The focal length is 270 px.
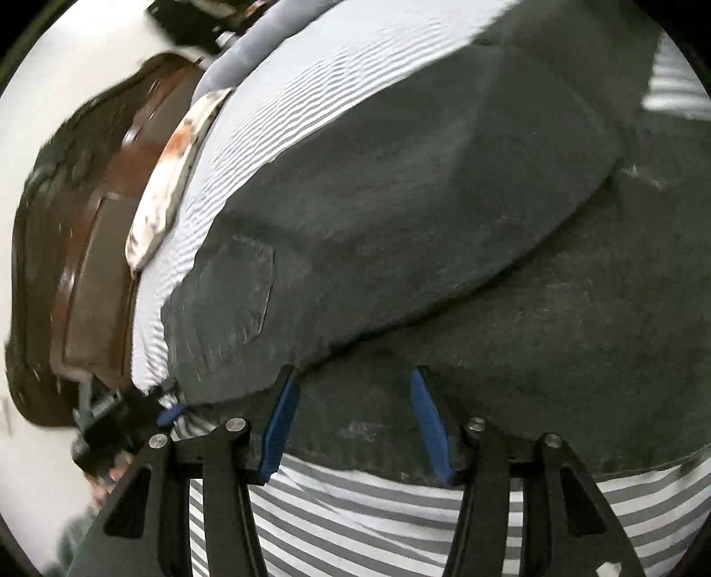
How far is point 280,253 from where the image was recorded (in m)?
0.202

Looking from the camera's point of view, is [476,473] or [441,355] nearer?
[476,473]

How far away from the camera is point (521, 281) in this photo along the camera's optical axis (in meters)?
0.110

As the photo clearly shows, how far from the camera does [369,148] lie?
0.169 m

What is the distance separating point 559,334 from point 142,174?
1374 mm

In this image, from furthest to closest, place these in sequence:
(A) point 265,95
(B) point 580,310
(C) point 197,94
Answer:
(C) point 197,94 → (A) point 265,95 → (B) point 580,310

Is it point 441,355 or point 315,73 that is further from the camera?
point 315,73

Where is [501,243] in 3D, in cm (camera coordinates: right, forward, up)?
(7.1, 11.5, 2.8)

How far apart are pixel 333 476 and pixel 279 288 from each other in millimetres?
141

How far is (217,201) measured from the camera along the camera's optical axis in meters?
0.360

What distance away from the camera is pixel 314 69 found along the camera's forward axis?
293 mm

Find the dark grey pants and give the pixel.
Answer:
(445,213)

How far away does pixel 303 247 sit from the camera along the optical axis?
0.614ft

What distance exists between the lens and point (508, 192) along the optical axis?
0.114 m

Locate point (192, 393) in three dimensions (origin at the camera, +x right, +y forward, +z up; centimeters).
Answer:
(-19.2, 27.1, -11.0)

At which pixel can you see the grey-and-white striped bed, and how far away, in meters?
[378, 511], 0.134 meters

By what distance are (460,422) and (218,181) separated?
472 millimetres

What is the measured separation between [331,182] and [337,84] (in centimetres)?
17.1

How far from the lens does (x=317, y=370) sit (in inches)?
6.81
